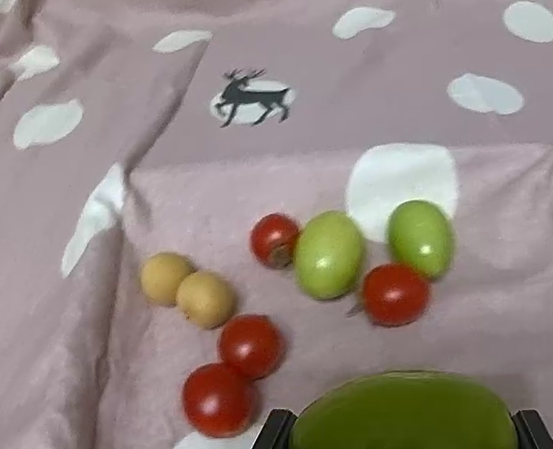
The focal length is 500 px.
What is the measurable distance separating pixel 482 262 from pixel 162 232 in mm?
180

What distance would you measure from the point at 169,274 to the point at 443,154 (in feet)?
0.565

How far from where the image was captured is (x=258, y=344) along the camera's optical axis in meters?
0.206

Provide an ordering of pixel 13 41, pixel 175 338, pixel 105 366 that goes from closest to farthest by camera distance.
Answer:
pixel 105 366
pixel 175 338
pixel 13 41

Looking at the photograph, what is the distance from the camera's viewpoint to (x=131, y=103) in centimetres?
41.6

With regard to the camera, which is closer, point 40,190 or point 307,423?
point 307,423

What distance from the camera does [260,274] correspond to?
265 millimetres

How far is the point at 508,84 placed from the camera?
1.361 feet

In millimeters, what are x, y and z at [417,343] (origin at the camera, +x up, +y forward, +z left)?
(-55, 221, -65)

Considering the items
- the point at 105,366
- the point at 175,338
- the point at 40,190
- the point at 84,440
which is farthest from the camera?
the point at 40,190

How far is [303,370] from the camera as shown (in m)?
0.217

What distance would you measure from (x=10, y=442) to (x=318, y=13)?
51.9 cm

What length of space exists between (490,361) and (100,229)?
21.0 cm

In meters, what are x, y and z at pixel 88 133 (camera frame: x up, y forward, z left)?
(0.077, 0.391, 0.158)

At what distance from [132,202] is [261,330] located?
0.119 metres

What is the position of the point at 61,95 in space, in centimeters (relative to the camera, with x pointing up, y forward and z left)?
(12.8, 44.8, 21.5)

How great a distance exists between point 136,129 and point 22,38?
315mm

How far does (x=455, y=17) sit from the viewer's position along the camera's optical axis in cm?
50.8

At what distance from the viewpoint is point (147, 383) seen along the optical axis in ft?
0.710

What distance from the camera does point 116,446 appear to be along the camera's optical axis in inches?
7.52

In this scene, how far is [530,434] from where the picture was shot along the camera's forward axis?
89 mm

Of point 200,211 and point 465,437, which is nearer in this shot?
point 465,437

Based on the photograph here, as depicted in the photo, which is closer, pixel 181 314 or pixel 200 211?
pixel 181 314
